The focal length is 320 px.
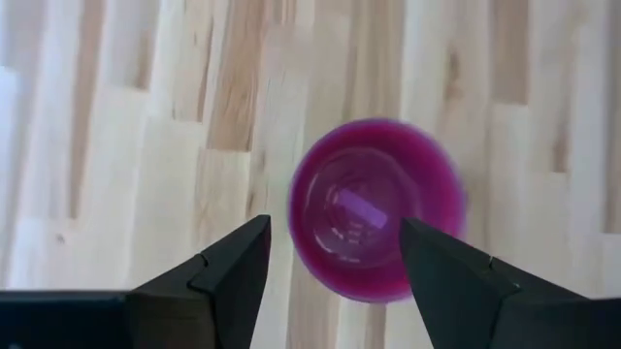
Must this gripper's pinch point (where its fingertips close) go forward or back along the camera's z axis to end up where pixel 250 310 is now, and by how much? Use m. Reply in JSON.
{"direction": "back", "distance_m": 0.025}

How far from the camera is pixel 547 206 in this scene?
30.2cm

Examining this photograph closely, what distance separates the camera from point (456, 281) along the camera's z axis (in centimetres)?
7.3

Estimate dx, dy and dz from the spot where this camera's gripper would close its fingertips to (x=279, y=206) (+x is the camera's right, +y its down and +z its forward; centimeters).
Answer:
(-3.8, 0.6, 16.1)

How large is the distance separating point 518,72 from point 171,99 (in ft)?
1.070

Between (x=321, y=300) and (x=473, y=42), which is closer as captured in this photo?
(x=321, y=300)

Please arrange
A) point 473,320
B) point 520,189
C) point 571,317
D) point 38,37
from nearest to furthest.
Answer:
point 571,317, point 473,320, point 38,37, point 520,189

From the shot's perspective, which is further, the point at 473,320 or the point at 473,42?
the point at 473,42

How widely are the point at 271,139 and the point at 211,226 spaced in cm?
8.9

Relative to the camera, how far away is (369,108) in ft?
0.934

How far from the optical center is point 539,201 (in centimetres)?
30.1

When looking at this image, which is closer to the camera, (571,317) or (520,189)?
(571,317)

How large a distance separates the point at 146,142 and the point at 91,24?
0.108 m

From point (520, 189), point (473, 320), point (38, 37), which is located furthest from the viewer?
point (520, 189)

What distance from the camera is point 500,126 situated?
0.984 ft

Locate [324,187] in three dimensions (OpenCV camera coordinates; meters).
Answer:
(0.009, 0.008, 0.242)

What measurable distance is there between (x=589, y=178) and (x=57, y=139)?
1.594 ft

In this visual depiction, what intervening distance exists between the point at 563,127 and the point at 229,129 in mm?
322

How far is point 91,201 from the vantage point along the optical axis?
252 millimetres

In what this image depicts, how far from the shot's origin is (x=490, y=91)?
30.0cm

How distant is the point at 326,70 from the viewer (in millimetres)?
282

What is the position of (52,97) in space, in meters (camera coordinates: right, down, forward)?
(-0.210, -0.065, 0.252)

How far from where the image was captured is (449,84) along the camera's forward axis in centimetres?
29.6

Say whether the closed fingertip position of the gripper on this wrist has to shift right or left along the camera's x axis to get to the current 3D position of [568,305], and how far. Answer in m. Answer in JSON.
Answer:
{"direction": "right", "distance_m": 0.027}

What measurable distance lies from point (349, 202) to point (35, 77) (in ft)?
0.890

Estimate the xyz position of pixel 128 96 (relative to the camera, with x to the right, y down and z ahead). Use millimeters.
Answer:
(-153, -67, 259)

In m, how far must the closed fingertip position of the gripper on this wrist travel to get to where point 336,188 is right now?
0.133
